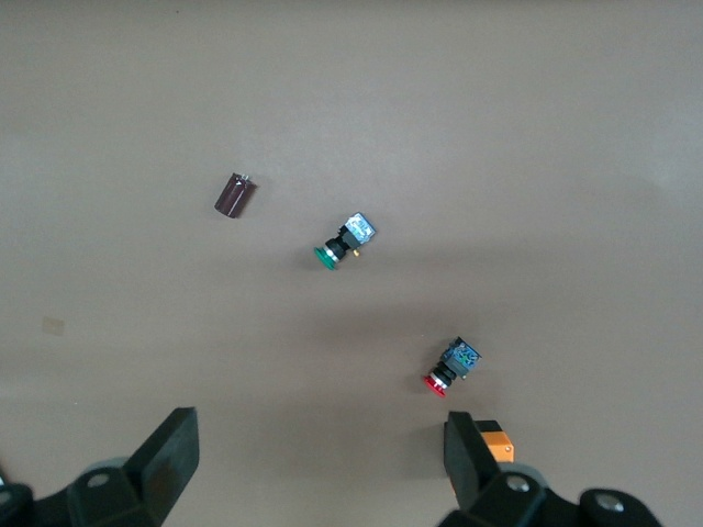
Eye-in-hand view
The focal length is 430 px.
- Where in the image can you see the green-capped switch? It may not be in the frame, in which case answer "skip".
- [343, 244]
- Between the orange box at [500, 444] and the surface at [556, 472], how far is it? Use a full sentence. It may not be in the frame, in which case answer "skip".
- A straight line from the surface at [556, 472] to the orange box at [500, 444] would be 14.1 centimeters long.
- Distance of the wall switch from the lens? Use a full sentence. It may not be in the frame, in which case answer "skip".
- skip
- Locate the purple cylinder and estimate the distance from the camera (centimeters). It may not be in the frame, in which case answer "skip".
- [235, 194], 53.1 centimeters
